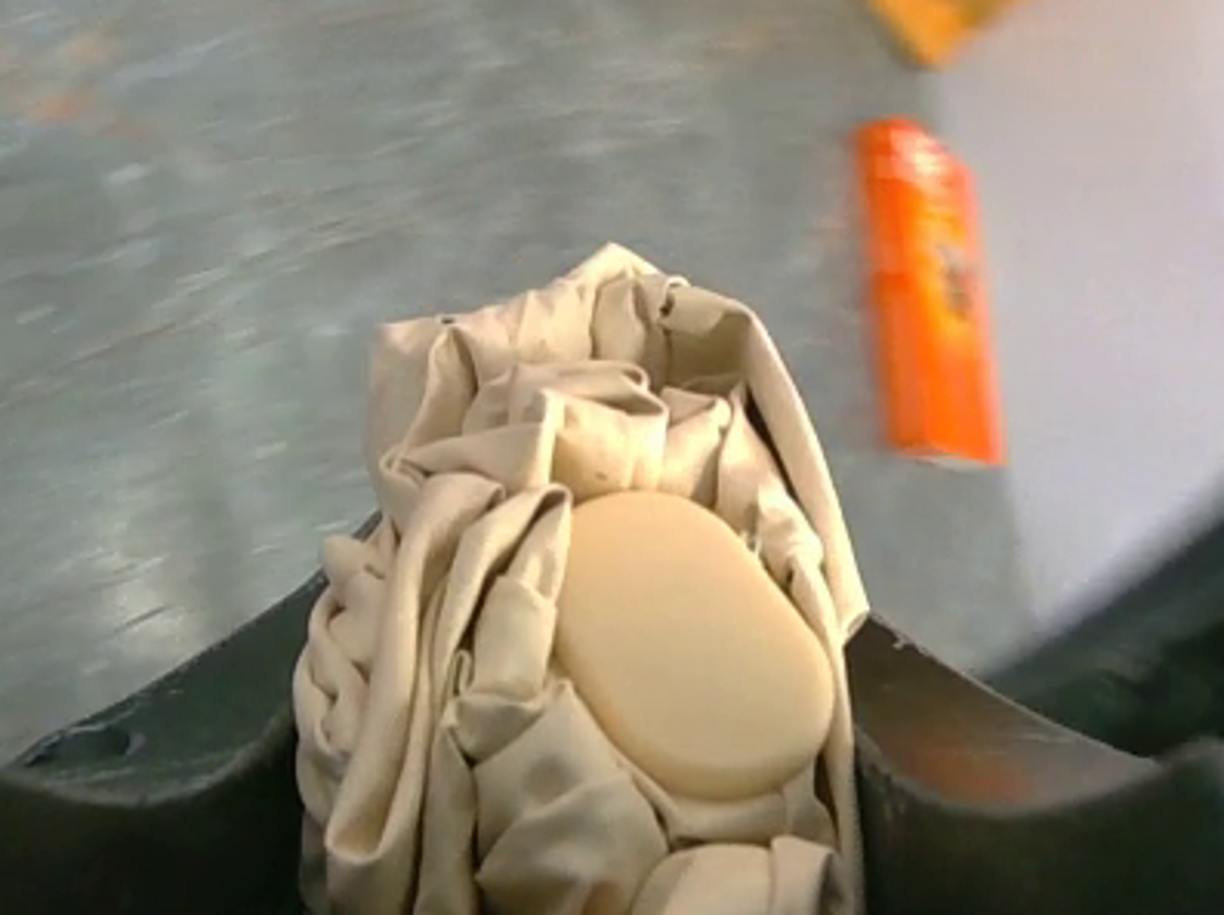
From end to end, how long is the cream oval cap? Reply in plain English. Maybe 2.5 centimetres.
